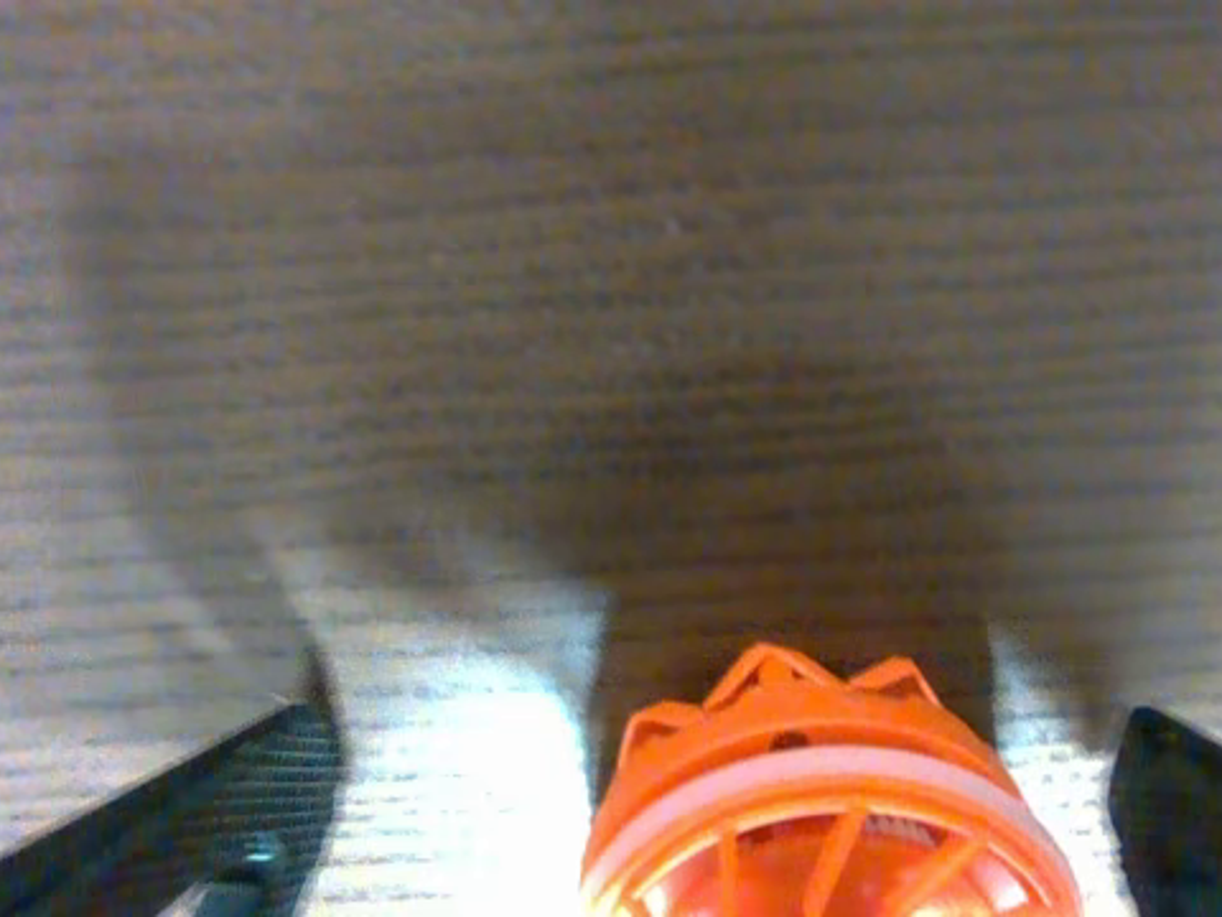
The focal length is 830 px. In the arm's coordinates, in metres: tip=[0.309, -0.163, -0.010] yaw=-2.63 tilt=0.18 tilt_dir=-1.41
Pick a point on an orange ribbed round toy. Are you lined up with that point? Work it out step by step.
Orange ribbed round toy: pixel (813, 798)
Going straight down, the gripper lands at: (700, 752)
Error right in the picture ≈ 0.009 m
Error up in the picture ≈ 0.009 m, after correcting for the viewing angle (in raw pixels, the point is below the landing spot)
Picture right, in the arm's axes = (cos(yaw), sin(yaw)) = (cos(-2.63), sin(-2.63)) = (-0.872, -0.490)
Picture up, in the arm's axes = (-sin(yaw), cos(yaw)) = (0.490, -0.872)
Move = error right · picture right + error up · picture up = 0.009 · (-0.872, -0.490) + 0.009 · (0.490, -0.872) = (-0.003, -0.012) m
Goal = tip + move = (0.309, -0.163) + (-0.003, -0.012) = (0.306, -0.175) m
Length of the move = √((-0.003)² + (-0.012)²) = 0.012 m
Lined up (within 0.02 m)? 0.012 < 0.02, so yes
